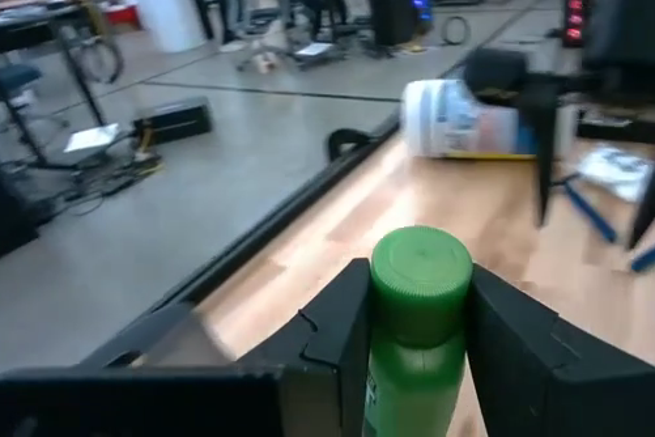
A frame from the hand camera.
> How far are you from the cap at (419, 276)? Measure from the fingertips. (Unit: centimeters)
1.9 centimeters
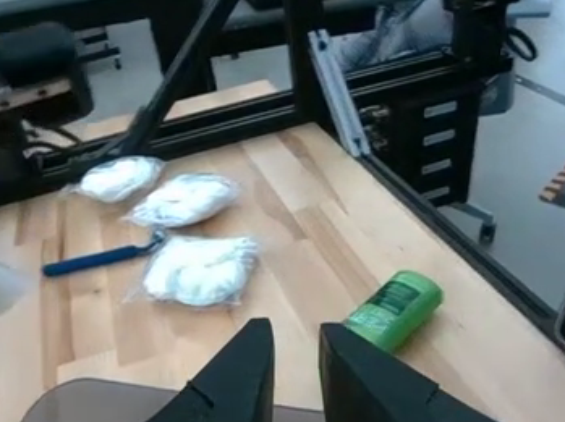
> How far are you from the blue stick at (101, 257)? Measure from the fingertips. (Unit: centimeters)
39.0 centimeters
